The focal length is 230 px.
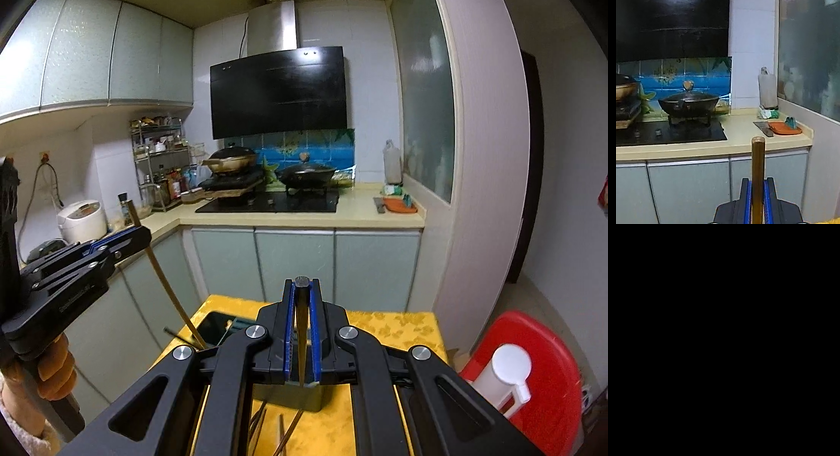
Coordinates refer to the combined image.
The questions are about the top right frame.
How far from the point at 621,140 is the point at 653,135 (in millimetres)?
165

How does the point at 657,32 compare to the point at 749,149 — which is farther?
the point at 657,32

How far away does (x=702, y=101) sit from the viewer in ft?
3.55

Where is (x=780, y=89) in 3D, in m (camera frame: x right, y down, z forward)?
(0.337, -0.151, 1.447)

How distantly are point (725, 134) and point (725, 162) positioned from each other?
0.19 meters

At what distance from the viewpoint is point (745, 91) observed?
151.3 cm

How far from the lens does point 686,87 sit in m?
1.17

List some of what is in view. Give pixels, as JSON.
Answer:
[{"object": "light wooden chopstick", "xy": [756, 217]}]

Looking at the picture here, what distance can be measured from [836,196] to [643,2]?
4.636 feet

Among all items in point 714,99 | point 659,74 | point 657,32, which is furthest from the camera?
point 659,74

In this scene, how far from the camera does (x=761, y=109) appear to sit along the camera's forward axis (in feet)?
4.80

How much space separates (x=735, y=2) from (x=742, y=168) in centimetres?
105.0

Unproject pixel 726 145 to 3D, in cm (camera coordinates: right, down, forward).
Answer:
(-0.5, 14.2, 97.2)

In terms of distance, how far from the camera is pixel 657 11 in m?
1.19

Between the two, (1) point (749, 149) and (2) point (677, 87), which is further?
(2) point (677, 87)

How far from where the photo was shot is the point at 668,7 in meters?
1.20

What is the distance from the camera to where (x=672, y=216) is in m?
0.99

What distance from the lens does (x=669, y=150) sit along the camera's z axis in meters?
0.93
